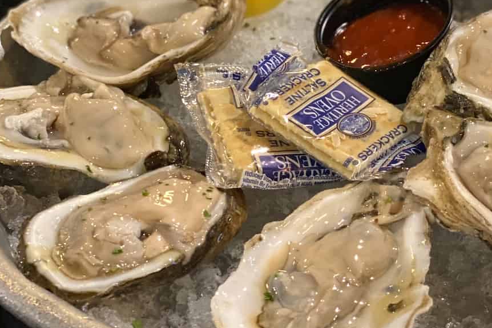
- So how far away from us is the cracker wrapper located at 325,114 in this picture?
- It's 58.5 centimeters away.
- Give the depth of the black plastic sauce cup located at 372,1 relative to the camera.
- Looks like 66.1 centimeters.
- Give me the depth of the oyster shell located at 129,28.
- Estimated at 64.4 centimeters.
- Give the depth of the red cocktail sauce relative to the camera.
- Roughly 64.5 centimeters.
- camera to the surface at 190,144 distance pls
- The camera is 61.2 centimeters from the surface at 190,144.
- How far away does the surface at 71,22 sit from the point where this was shot?
- Around 65.1 centimeters.
